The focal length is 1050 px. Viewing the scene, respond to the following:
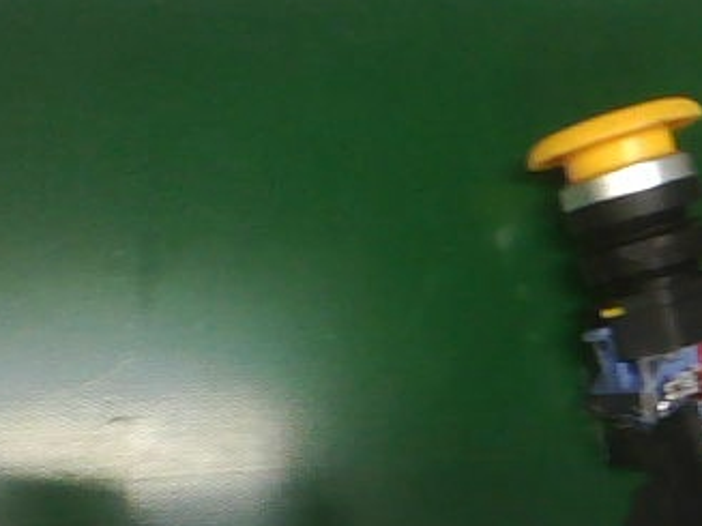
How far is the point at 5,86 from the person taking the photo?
0.232 metres

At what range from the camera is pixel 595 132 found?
234 millimetres

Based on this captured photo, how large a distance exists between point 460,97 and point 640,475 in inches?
3.93

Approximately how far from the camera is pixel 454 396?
244 mm

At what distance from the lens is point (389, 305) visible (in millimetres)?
244

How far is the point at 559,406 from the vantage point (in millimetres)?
249

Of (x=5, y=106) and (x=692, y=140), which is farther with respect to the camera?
(x=692, y=140)

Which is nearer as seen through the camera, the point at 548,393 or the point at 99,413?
the point at 99,413

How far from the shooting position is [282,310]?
0.237 metres

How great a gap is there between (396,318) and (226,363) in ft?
0.134

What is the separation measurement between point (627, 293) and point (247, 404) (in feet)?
0.289

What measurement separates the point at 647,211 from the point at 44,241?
0.131m

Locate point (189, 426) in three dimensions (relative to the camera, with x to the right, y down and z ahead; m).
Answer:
(-0.035, 0.035, 0.227)

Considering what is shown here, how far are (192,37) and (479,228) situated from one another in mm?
81

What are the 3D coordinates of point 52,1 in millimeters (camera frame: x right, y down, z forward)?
(-67, -59, 238)

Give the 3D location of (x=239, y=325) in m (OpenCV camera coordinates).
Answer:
(-0.025, 0.014, 0.234)

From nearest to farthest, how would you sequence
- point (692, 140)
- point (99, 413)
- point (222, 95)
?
point (99, 413) → point (222, 95) → point (692, 140)

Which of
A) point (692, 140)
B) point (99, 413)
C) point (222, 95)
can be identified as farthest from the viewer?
point (692, 140)

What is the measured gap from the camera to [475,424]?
244mm

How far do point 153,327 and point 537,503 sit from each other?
0.097 meters

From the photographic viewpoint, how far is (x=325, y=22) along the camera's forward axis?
0.253 metres

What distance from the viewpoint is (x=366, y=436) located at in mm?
236

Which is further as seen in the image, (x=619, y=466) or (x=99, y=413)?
(x=619, y=466)
